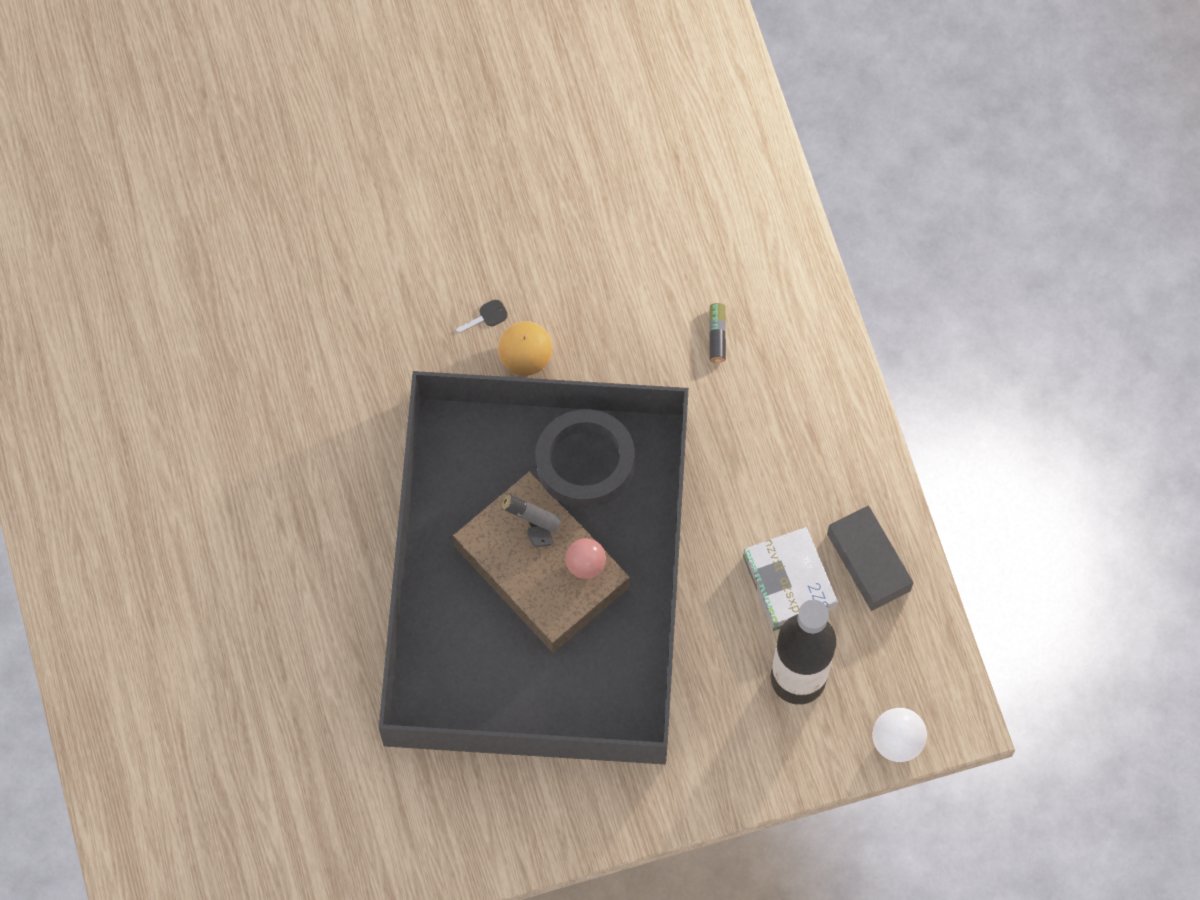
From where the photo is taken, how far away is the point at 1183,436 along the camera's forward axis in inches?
159.12

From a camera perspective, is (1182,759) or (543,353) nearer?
(543,353)

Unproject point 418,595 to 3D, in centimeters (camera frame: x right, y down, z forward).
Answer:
(-19.6, 15.7, 308.8)

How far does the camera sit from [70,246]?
3235 mm

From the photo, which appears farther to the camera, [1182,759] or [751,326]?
[1182,759]

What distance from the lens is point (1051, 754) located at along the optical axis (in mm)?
3881

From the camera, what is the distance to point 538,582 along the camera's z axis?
305.1 cm

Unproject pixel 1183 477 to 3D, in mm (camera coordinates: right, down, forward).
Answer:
(820, 39, 4020)

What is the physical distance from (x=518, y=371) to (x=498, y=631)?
0.957 feet

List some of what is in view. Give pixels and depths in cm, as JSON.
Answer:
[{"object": "ball", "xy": [899, 734], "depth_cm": 297.9}, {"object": "battery", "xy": [717, 332], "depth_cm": 317.8}]

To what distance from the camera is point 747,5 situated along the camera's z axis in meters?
3.34

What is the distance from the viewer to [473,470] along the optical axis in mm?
3138

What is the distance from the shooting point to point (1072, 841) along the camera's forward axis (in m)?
3.84

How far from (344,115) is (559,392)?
443 mm

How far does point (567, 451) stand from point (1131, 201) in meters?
1.36

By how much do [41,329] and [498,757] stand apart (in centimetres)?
71.4

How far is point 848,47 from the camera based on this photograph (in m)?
4.26
